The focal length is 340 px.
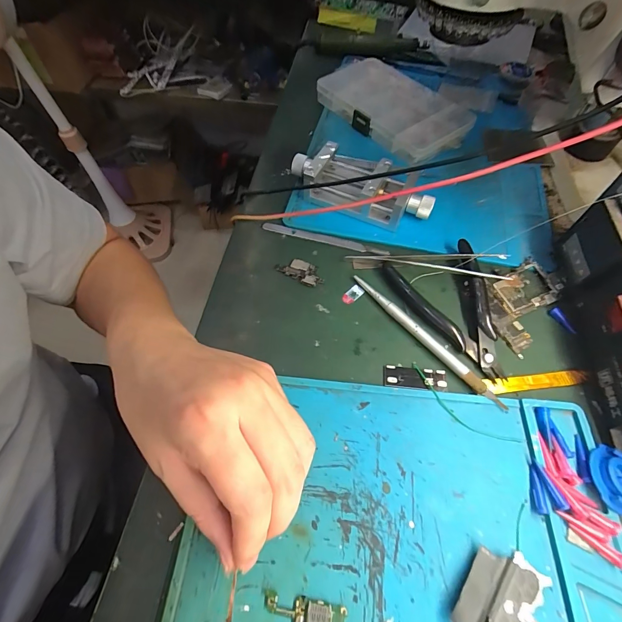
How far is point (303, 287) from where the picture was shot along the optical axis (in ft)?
0.93

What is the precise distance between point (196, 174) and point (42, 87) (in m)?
0.49

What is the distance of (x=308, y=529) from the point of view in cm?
19.2

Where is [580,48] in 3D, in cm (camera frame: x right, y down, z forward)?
(20.9, -20.4, 26.1)

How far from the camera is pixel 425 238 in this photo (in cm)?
31.2

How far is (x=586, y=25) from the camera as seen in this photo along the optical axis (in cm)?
24.7

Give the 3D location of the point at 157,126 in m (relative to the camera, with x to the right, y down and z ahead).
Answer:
(-0.572, -0.686, 1.251)

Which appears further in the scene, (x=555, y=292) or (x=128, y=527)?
(x=555, y=292)

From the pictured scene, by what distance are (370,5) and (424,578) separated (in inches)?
27.65

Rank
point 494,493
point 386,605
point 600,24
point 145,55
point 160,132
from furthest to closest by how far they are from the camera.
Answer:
1. point 160,132
2. point 145,55
3. point 600,24
4. point 494,493
5. point 386,605

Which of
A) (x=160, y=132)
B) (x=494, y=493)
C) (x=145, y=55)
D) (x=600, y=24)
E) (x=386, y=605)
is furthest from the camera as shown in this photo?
(x=160, y=132)

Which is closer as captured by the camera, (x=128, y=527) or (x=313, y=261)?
(x=128, y=527)

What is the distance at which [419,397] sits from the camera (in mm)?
233

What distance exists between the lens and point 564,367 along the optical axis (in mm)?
247

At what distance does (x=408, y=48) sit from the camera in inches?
18.02

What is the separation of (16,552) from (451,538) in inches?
12.65

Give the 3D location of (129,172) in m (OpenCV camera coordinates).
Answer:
(-0.700, -0.536, 1.300)

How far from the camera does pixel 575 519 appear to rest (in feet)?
0.62

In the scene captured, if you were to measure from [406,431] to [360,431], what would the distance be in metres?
0.03

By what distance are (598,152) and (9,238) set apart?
0.52 metres

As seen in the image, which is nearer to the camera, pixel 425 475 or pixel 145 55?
pixel 425 475

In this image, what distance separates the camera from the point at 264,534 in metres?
0.16

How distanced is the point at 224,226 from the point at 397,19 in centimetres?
93.0
